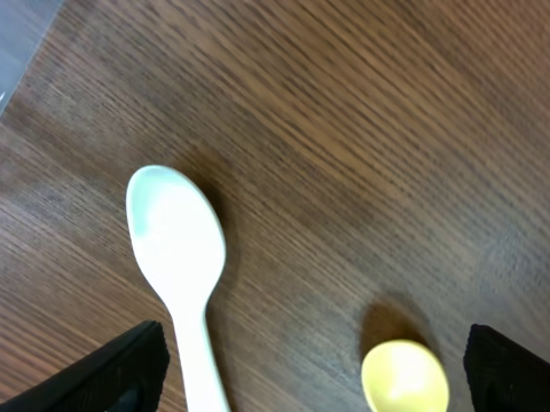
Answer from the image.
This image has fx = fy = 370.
Question: Which way, up or down in its own camera frame, should the end effector shift to point directly at the yellow spoon at <403, 375>? Answer in a sentence.
Answer: Per the wrist feed, pointing the jaws at the yellow spoon at <403, 375> needs a move down.

Question: How far does the hand need to go straight ahead to be even with the yellow spoon at <403, 375>? Answer in a sentence.
Answer: Along the tool axis, the yellow spoon at <403, 375> sits beyond the tool tip by 4 centimetres.

Question: How distant is the white spoon at <177, 236> from the gripper fingertips? Answer in a sentence.
Answer: The gap between the jaw tips and the white spoon at <177, 236> is about 6 centimetres.

Question: Left of the end effector or right of it, where's the yellow spoon at <403, 375>? Answer in a sentence.
Answer: To bring the tool in line with the yellow spoon at <403, 375>, nudge it right.

